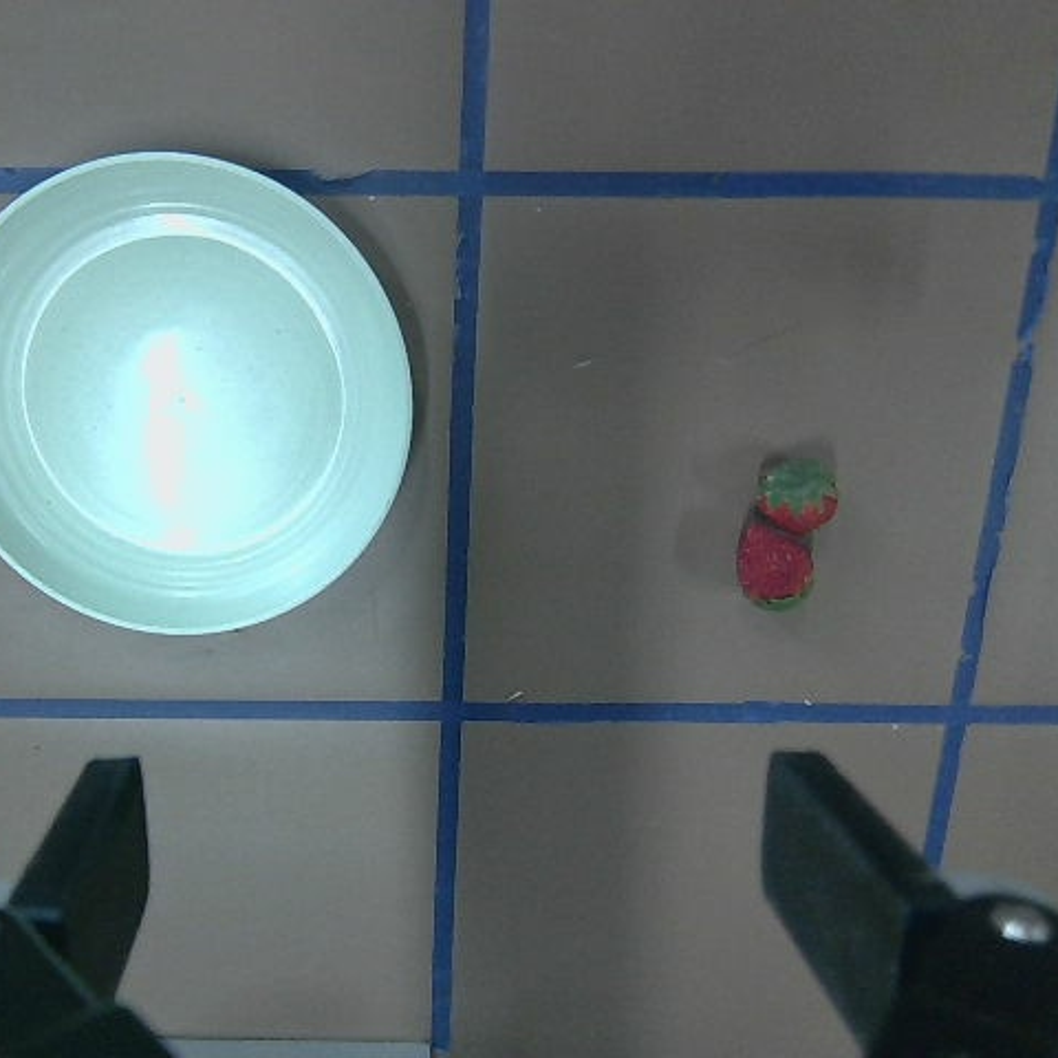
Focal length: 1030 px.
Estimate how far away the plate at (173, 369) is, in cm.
42.4
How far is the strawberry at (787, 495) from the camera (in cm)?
41.5
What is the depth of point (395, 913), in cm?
52.0
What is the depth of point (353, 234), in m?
0.427
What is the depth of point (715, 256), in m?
0.428
